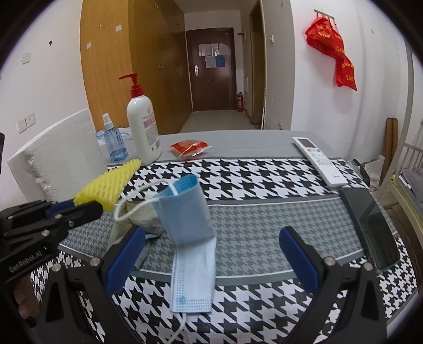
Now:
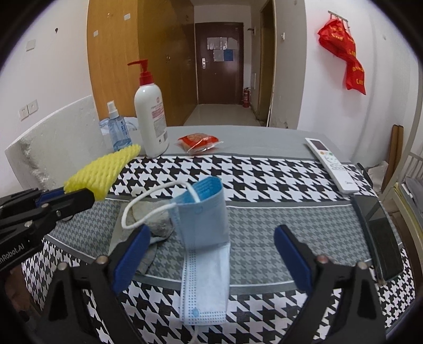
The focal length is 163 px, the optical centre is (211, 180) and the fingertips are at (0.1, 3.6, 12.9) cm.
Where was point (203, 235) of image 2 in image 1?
[188, 228]
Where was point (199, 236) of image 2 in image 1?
[184, 230]
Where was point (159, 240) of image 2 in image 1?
[151, 237]
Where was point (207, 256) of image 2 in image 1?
[195, 250]
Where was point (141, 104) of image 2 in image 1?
[133, 115]
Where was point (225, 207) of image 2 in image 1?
[205, 202]
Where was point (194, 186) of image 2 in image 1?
[175, 183]
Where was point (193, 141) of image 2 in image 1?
[183, 147]
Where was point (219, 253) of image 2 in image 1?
[205, 246]
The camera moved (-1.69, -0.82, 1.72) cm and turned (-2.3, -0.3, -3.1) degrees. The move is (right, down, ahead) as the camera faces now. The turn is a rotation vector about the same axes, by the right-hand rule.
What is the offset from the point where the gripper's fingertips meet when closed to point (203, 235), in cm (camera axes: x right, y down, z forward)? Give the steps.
Match in image 1: (188, 228)
Lens distortion: too large to triangulate
Estimated depth ~ 13.2 cm
Right of the camera ~ -0.7 cm
Down from the camera ~ 4.6 cm
Offset = (right, down, depth) - fingertips = (-0.7, 4.6, 13.2) - (0.1, 3.6, 12.9) = (-0.8, 1.0, 0.3) cm
Between the fingers? maybe
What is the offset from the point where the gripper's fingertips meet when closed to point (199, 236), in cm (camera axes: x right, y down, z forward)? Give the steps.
Match in image 1: (184, 230)
Lens distortion: small
With the camera's turn undone = (184, 230) rotated by (2.3, 0.3, 3.1) degrees = (183, 221)
Parallax in x = 183 - 199 = -16 px
Pixels from centre = 183 - 211 = -28 px
Depth = (focal length * move right - pixels from centre * move ahead) / parallax = (163 * (-1.69) - (-28) * 1.72) / (-16) = (-275.47 - (-48.16)) / (-16) = -227.31 / (-16) = 14.2 cm
Right of the camera ~ -1.1 cm
Down from the camera ~ 5.2 cm
Offset = (right, down, depth) - fingertips = (-1.1, 5.2, 14.2) - (0.1, 3.6, 12.9) = (-1.2, 1.6, 1.3) cm
Between the fingers? no
